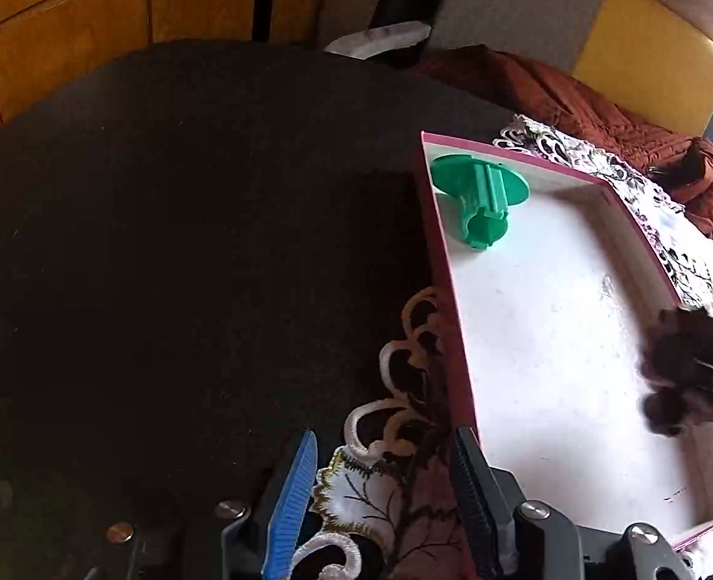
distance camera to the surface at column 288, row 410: 6.3 inches
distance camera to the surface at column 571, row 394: 7.0 inches
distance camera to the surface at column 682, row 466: 6.0 inches
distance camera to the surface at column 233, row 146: 11.6 inches
